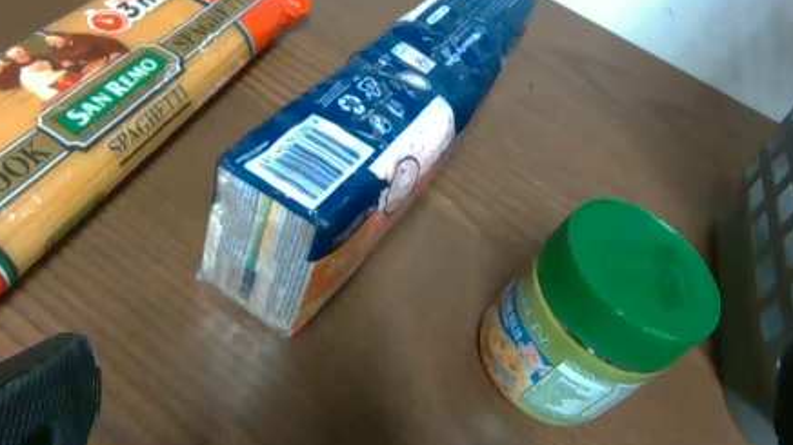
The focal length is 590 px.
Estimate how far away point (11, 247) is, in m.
0.216
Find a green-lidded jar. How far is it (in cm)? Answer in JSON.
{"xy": [593, 320], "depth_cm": 21.5}
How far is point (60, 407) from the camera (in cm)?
8.4
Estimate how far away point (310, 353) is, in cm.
24.9
